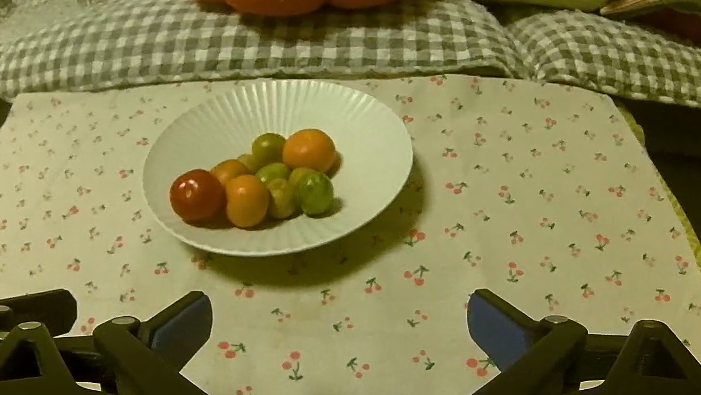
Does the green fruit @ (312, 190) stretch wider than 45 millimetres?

No.

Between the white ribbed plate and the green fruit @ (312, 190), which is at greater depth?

The white ribbed plate.

